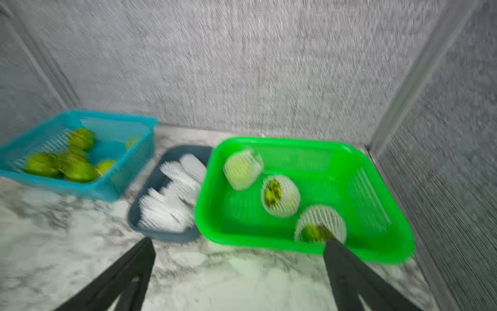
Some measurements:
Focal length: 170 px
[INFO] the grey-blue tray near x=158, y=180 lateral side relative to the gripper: Left.
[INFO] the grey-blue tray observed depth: 18.2 inches.
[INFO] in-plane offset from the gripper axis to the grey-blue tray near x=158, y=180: Left 8.9 inches, then down 7.2 inches.
